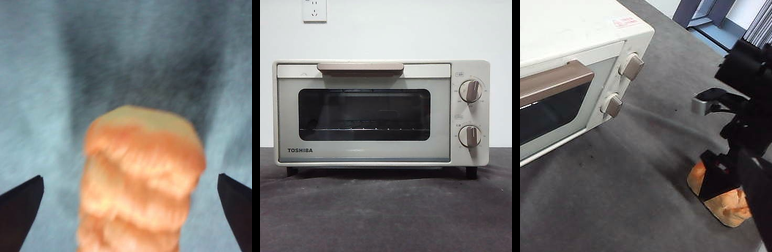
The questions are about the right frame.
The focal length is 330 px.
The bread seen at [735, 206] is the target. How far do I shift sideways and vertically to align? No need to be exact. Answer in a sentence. For the TCP to aim directly at the bread seen at [735, 206], the required in-plane correction is 0.17 metres to the right and 0.27 metres down.
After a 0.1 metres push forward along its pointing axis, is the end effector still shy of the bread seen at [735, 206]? Yes
